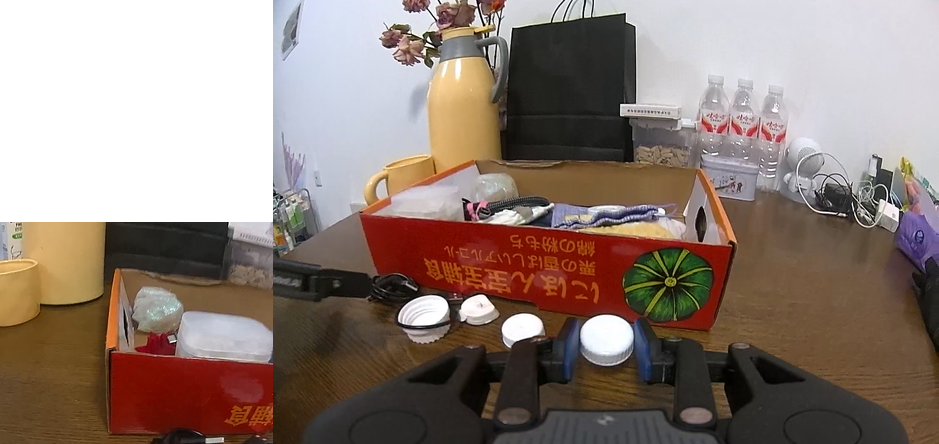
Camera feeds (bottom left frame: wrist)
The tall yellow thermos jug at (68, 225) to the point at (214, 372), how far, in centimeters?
about 32.0 cm
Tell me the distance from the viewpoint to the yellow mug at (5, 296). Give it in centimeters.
about 33.4 cm
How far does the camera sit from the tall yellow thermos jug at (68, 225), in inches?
about 15.1 in
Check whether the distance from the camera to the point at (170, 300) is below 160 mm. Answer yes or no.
no
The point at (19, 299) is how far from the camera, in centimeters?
about 35.0 cm
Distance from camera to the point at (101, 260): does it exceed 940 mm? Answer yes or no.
no
